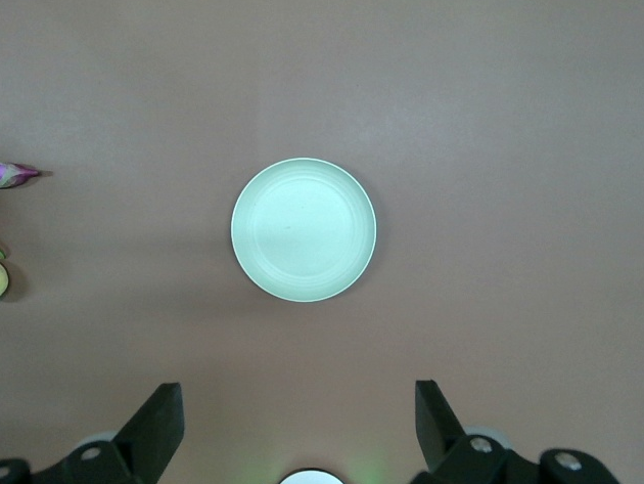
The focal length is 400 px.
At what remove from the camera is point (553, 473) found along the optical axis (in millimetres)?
91

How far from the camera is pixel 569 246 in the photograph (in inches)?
24.91

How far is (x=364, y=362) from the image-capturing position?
2.198 feet

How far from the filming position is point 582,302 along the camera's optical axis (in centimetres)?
64.8

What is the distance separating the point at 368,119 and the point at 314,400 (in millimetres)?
477

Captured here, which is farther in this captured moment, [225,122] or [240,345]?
[240,345]

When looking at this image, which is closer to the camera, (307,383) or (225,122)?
(225,122)

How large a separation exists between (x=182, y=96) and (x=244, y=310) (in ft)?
1.149

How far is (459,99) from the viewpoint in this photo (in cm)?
59.9

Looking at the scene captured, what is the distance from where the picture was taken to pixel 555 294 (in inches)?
25.44

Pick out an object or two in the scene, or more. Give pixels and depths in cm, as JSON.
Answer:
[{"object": "green plate", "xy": [305, 229], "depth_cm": 63.0}]

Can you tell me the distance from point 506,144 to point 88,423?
0.847 m

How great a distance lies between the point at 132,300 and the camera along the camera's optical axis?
2.155ft

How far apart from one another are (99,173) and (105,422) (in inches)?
17.04

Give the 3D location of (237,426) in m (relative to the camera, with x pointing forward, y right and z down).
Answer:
(0.692, -0.148, 0.324)

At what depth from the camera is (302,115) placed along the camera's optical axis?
0.606 meters

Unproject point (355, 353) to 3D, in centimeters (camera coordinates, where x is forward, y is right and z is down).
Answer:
(66.8, 5.6, 18.9)

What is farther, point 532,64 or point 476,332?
point 476,332
